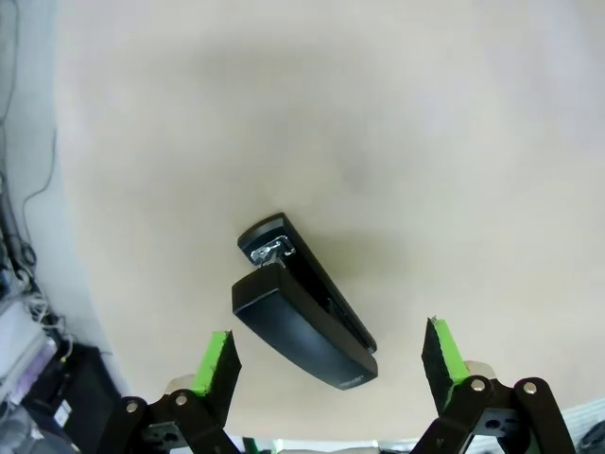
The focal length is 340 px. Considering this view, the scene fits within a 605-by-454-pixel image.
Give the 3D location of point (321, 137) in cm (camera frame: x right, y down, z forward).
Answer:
(1.0, -5.0, 17.6)

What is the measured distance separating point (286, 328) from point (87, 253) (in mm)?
163

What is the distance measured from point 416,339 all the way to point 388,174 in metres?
0.124

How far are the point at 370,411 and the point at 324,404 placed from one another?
43 millimetres

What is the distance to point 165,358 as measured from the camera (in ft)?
0.832

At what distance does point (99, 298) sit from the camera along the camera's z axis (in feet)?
0.762

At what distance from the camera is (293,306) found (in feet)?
0.485

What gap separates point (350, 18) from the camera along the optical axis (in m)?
0.149

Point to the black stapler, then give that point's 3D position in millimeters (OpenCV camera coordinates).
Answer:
(302, 303), at (0, 32, 155)

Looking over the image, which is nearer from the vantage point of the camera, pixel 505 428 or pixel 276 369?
pixel 505 428

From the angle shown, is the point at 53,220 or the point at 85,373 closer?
the point at 53,220

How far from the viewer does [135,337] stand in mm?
245

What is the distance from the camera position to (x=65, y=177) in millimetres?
191

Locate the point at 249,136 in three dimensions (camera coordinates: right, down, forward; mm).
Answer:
(-29, -51, 178)

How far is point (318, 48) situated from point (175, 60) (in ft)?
0.253

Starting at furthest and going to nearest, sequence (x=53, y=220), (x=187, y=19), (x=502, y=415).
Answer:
(x=53, y=220)
(x=187, y=19)
(x=502, y=415)

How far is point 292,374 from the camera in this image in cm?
25.2

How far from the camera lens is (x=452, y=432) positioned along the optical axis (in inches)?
2.86
